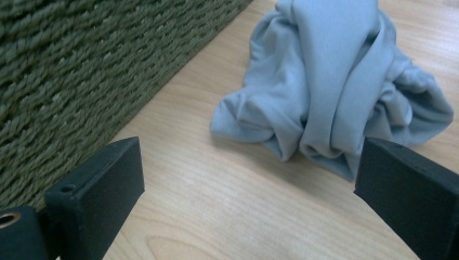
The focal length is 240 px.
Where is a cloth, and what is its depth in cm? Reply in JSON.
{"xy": [336, 86], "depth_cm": 12.6}
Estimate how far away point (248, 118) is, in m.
0.16
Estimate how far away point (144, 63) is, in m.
0.19
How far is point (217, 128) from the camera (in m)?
0.18
